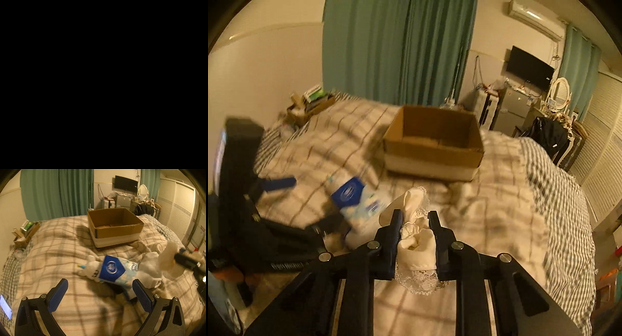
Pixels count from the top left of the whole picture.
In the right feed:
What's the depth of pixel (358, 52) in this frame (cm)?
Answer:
102 cm
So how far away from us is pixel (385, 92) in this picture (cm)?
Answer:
187 cm
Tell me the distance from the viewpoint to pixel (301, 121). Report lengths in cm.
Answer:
51 cm
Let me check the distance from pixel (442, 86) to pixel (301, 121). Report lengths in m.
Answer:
2.14 m
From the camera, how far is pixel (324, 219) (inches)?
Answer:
5 in
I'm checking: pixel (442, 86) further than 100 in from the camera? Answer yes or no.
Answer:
no
